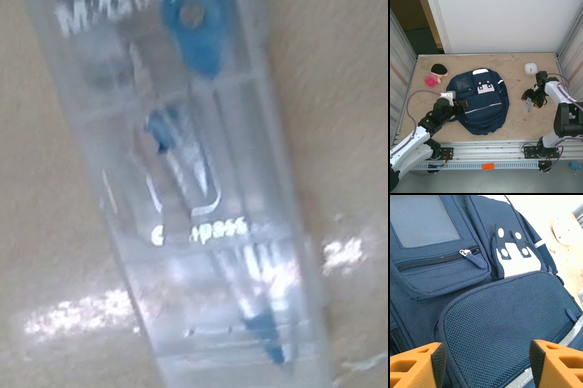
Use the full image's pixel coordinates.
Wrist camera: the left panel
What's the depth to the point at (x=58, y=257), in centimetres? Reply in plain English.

The depth of the point at (x=58, y=257) is 16.2 cm.

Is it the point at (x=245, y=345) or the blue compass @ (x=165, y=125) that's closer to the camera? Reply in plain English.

The nearer to the camera, of the point at (x=245, y=345) and the blue compass @ (x=165, y=125), is the blue compass @ (x=165, y=125).

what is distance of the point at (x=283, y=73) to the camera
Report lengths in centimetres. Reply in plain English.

In this image, the depth of the point at (x=283, y=73) is roughly 13.3 cm.

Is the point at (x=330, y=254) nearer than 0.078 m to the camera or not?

Nope

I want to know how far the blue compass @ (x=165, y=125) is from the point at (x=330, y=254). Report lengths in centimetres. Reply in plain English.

From the blue compass @ (x=165, y=125) to the point at (x=330, y=254) it is 5.0 cm.

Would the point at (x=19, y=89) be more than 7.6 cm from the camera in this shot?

Yep

